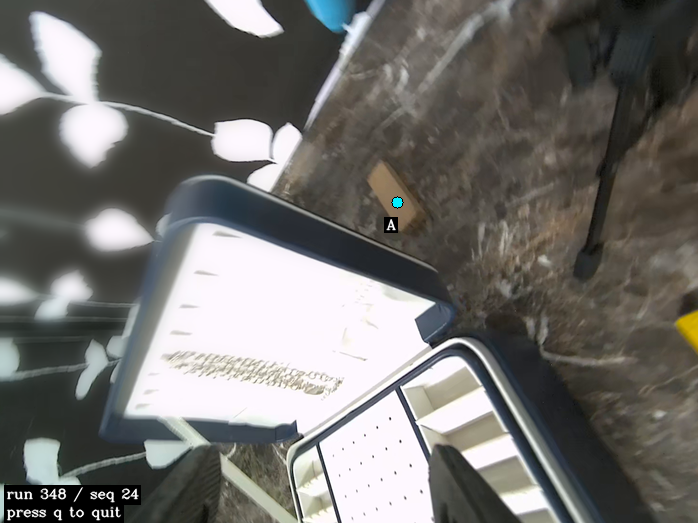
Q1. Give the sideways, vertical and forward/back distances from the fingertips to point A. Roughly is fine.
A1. right: 70 millimetres, up: 9 millimetres, forward: 236 millimetres

